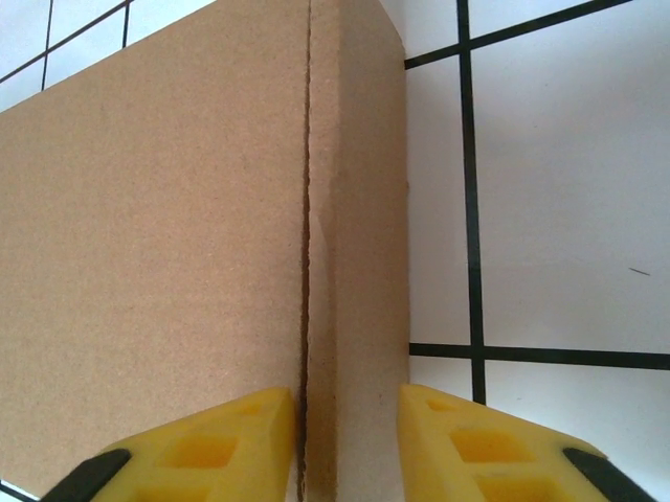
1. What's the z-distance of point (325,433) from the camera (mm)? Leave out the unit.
86
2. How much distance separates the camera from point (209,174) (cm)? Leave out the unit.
11.5
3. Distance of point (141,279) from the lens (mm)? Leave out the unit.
125
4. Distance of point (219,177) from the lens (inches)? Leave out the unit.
4.4
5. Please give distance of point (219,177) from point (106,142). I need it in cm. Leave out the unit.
6.1
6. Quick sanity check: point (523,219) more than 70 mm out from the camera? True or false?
True
